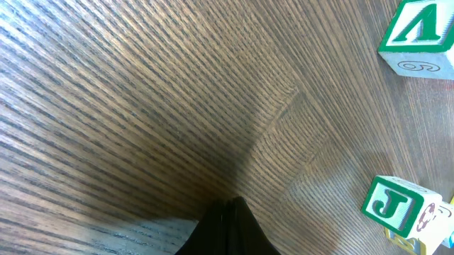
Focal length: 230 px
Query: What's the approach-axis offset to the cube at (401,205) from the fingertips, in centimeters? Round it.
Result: 4 cm
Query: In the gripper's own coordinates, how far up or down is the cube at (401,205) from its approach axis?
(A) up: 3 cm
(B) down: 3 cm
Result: (B)
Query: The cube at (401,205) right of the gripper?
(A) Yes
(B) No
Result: (A)
